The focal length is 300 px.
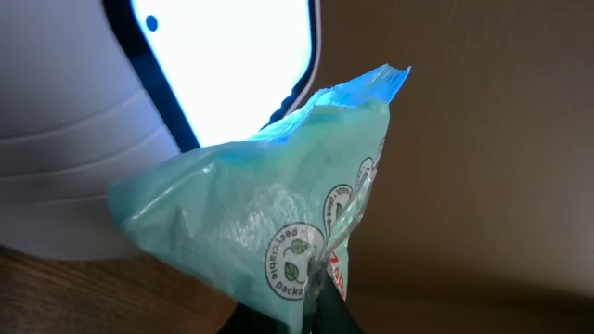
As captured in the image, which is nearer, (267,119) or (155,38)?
(155,38)

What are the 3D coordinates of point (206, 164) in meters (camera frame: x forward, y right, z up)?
(0.069, -0.020, 0.000)

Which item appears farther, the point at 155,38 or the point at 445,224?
the point at 445,224

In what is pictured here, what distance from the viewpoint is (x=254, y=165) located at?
0.071 m

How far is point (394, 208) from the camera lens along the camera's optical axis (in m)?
0.406

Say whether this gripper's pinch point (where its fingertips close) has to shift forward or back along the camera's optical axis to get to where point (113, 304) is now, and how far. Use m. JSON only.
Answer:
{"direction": "forward", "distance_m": 0.046}

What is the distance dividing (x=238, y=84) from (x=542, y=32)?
8.19 inches

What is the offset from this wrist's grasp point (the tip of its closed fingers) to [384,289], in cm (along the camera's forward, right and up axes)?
(64.1, 22.2, -27.0)

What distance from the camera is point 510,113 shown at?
0.811 feet

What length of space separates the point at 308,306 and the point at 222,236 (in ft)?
0.087

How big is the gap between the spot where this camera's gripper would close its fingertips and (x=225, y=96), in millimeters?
61

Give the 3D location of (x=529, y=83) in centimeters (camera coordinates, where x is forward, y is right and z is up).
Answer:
(22.2, 17.5, 6.1)

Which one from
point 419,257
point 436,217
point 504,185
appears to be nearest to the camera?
point 504,185

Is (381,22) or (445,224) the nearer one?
(381,22)

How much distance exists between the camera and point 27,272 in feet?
0.338

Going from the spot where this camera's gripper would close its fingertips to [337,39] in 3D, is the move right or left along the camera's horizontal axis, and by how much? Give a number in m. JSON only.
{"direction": "right", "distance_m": 0.031}

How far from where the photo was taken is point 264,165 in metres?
0.071

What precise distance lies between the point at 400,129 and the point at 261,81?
0.201 metres

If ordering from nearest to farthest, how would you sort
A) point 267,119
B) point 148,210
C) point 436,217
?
point 148,210 < point 267,119 < point 436,217

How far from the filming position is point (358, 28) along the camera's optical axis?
0.671ft

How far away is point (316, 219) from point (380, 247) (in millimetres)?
497

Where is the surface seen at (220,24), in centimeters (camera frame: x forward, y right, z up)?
(8.5, -2.1, 4.0)

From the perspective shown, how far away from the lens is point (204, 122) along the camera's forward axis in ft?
0.293

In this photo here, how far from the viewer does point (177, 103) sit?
0.255 feet

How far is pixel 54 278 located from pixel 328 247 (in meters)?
0.108

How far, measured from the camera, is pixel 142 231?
0.062 meters

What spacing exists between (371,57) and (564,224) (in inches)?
14.19
